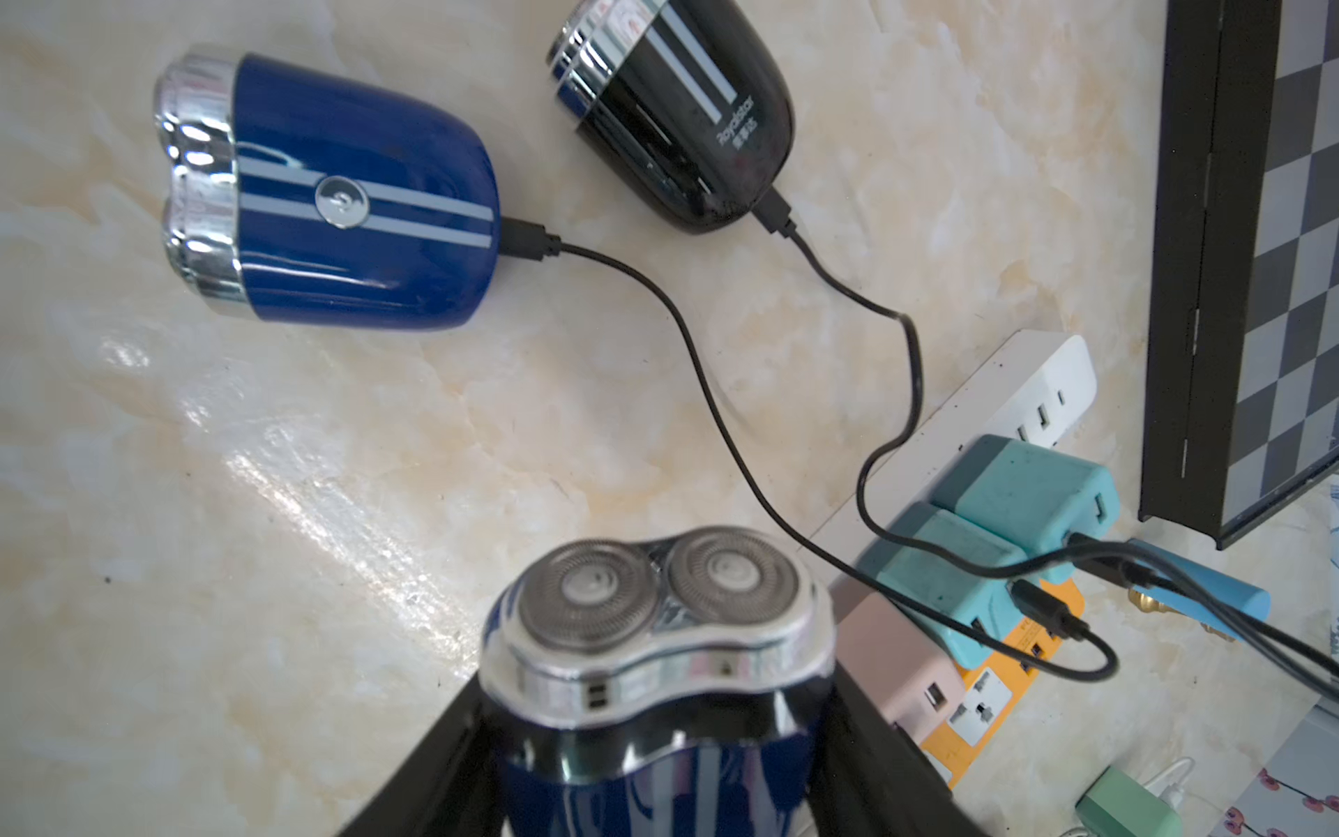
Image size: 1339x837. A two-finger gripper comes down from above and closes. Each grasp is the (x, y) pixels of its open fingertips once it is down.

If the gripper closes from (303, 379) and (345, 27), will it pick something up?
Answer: Yes

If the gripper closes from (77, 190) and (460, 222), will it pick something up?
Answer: No

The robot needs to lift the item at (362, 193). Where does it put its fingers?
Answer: [[342, 46], [373, 367]]

